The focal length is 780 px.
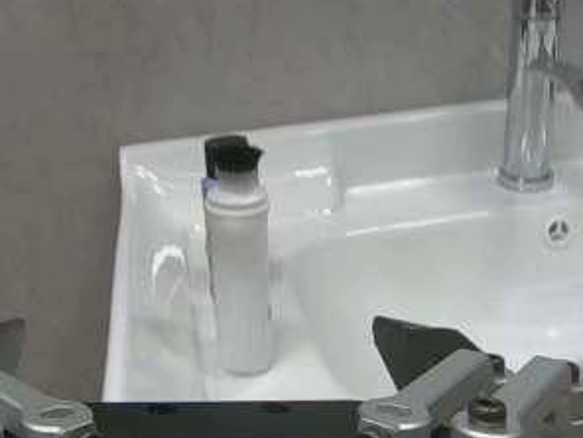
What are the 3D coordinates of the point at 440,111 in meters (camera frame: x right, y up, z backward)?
(0.149, 0.111, -0.818)

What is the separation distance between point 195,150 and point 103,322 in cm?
23.1

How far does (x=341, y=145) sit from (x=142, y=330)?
36.3cm

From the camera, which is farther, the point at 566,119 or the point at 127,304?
the point at 566,119

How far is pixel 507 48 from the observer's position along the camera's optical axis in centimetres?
82.2

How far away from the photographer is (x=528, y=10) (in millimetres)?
716

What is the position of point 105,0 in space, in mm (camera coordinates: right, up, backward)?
(-180, 212, -726)

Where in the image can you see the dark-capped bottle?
(237, 259)

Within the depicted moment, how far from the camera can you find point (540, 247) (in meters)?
0.760

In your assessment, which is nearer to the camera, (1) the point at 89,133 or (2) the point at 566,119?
(1) the point at 89,133

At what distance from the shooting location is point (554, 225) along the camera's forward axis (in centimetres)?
75.9

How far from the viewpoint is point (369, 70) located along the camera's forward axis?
2.632 feet

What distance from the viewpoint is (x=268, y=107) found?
79.6 cm

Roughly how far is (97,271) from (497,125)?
17.47 inches

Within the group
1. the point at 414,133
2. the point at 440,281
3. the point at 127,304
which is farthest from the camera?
the point at 414,133

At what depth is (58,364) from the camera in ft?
2.835

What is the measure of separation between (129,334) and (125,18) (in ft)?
1.223

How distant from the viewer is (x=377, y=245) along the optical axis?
730 mm
